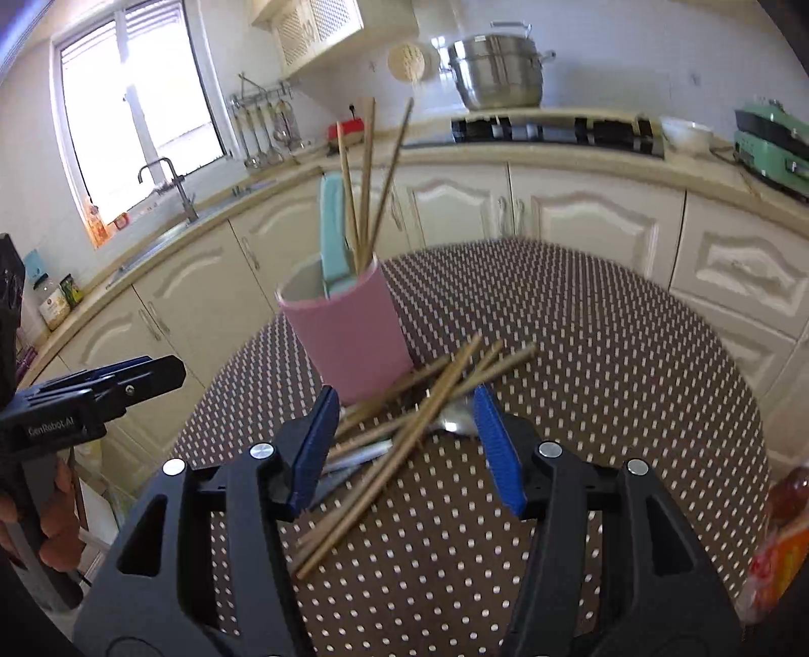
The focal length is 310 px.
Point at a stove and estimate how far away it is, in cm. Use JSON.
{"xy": [636, 135], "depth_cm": 56.7}
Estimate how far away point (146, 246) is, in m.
1.09
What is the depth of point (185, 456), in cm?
23.3
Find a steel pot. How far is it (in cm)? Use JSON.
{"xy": [495, 69], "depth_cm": 63.4}
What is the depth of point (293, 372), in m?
0.30
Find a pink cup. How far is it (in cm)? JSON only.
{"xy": [349, 334], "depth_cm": 20.8}
